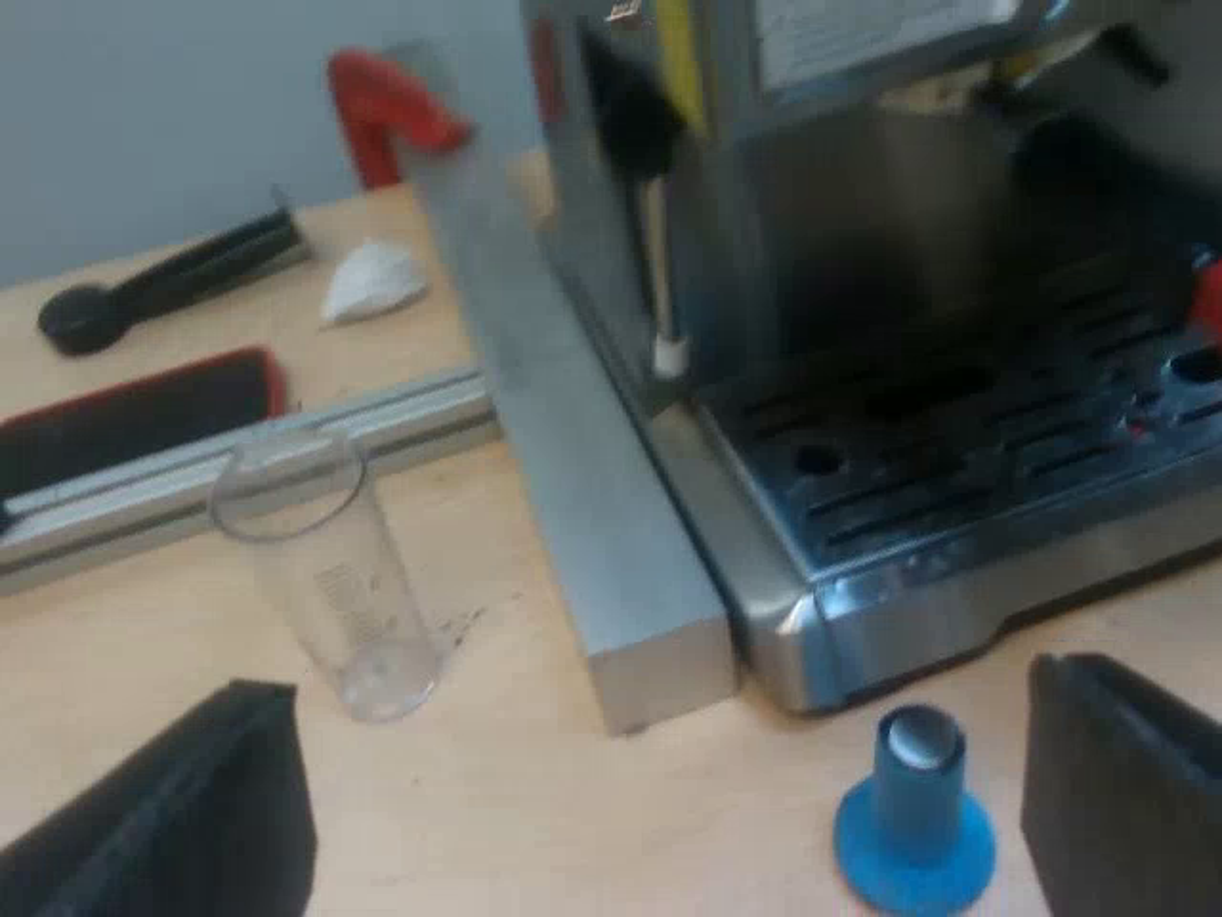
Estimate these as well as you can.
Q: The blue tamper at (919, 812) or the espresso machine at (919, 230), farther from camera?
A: the espresso machine
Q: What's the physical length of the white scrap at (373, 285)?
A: 5.4 cm
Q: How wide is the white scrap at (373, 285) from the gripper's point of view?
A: 3.8 cm
